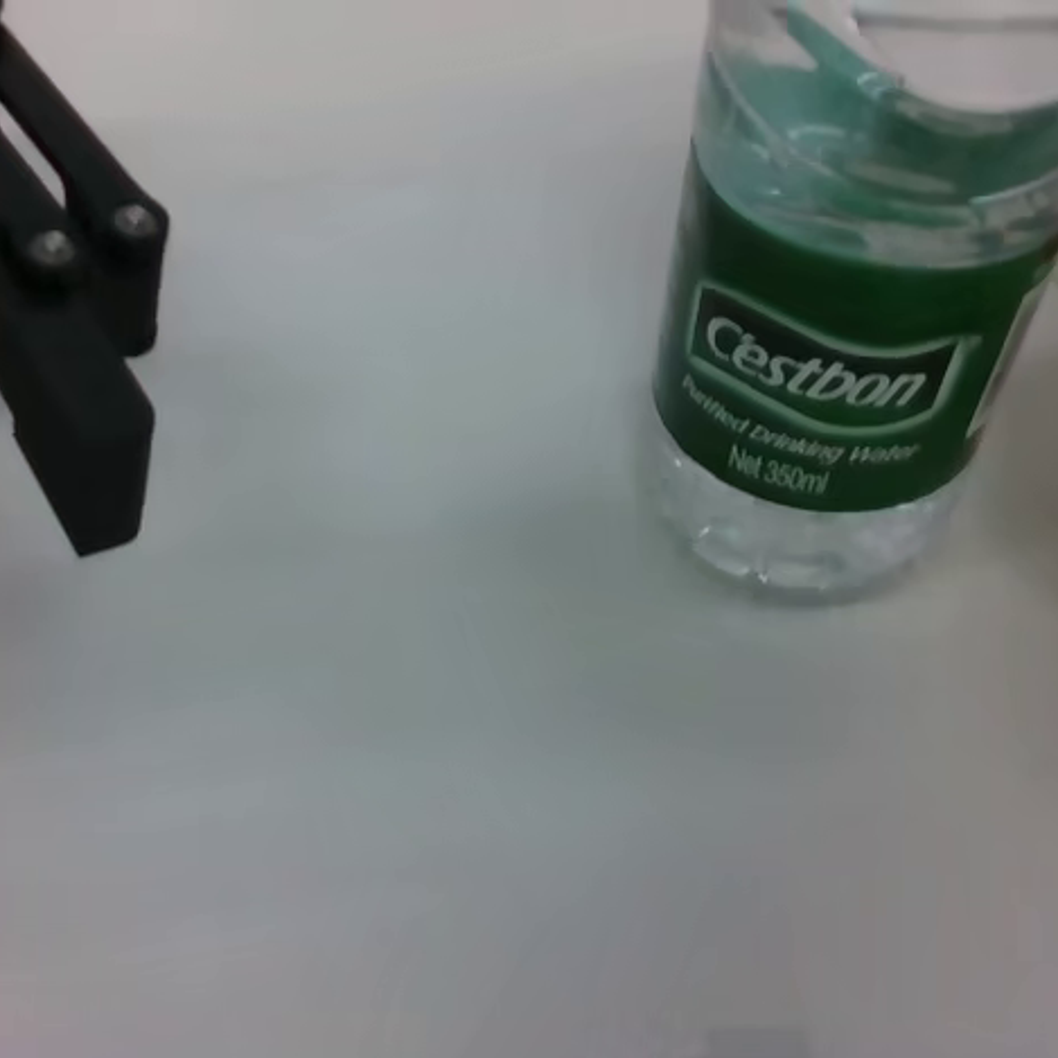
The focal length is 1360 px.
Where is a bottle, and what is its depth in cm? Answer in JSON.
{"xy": [894, 163], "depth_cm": 18.6}
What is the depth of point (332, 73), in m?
0.37
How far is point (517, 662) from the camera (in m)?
0.25
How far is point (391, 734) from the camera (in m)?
0.24
